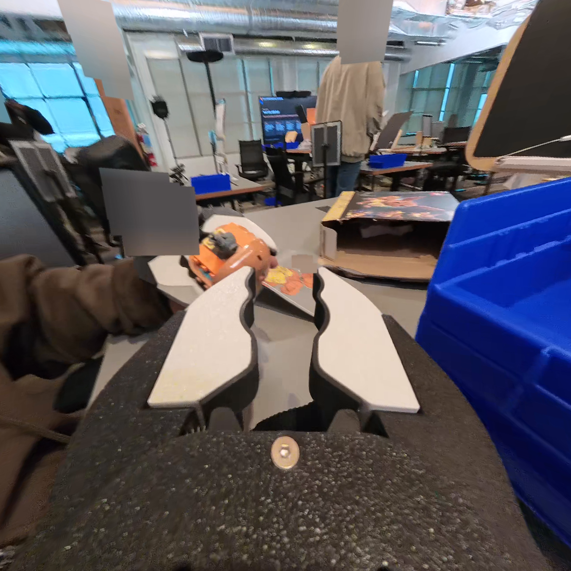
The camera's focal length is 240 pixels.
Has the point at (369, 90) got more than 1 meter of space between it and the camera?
yes
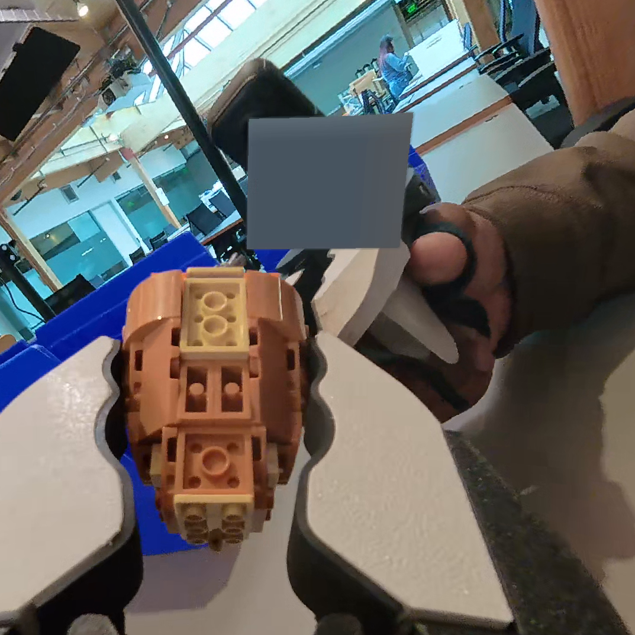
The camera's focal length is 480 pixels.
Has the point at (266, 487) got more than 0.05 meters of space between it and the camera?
yes
